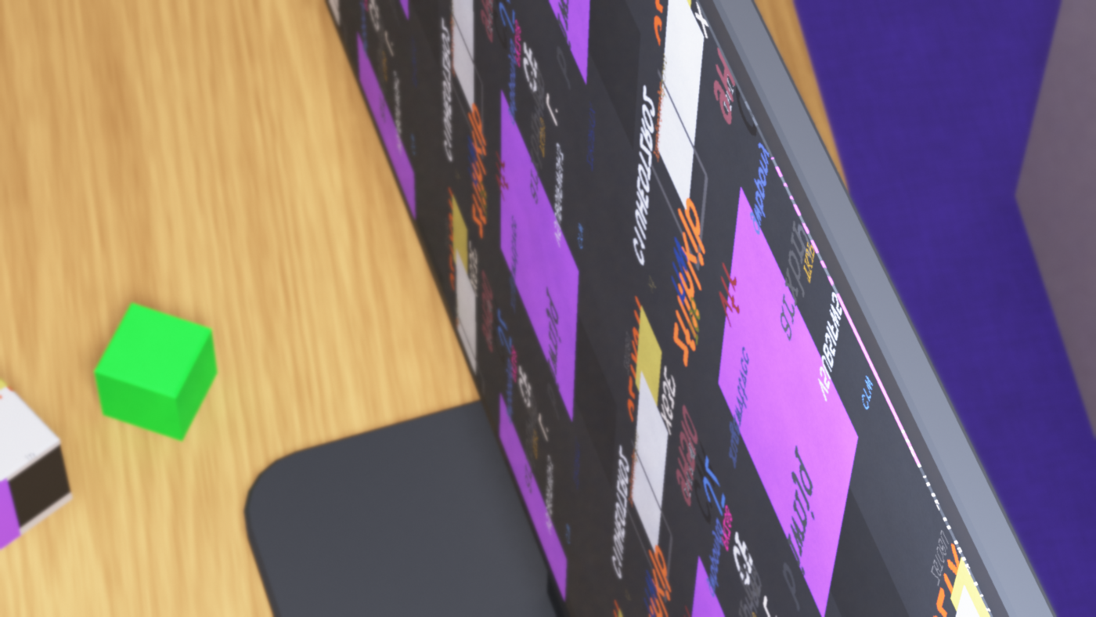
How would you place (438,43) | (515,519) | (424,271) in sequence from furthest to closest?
(424,271), (515,519), (438,43)

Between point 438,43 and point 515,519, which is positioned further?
point 515,519

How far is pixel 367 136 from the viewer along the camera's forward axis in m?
1.17

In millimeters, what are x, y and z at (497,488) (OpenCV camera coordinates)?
(-18, 63, 1073)

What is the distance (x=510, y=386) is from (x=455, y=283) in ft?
0.20

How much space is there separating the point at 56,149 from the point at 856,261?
0.63 meters

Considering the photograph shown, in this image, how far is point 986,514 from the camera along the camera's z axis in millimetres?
554

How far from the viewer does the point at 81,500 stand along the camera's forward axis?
3.540 feet

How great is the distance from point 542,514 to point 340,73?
0.934 feet

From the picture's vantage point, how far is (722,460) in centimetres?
71.6

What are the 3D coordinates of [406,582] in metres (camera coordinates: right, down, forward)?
(-0.048, 0.094, 1.051)

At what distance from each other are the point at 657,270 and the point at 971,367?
1144 millimetres

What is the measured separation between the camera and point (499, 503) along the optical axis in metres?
1.07

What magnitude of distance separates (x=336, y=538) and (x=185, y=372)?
7.9 centimetres

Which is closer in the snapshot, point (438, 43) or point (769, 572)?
point (769, 572)

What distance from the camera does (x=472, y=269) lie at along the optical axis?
965 millimetres

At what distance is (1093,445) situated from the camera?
1.82 m

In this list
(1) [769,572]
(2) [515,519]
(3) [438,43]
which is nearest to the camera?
(1) [769,572]

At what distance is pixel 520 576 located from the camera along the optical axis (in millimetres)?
1053

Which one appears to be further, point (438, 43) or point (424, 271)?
point (424, 271)

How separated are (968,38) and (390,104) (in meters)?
1.02

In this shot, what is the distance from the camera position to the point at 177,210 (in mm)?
1150

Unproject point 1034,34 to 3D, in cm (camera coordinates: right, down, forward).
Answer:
(31.6, -17.8, 199.4)
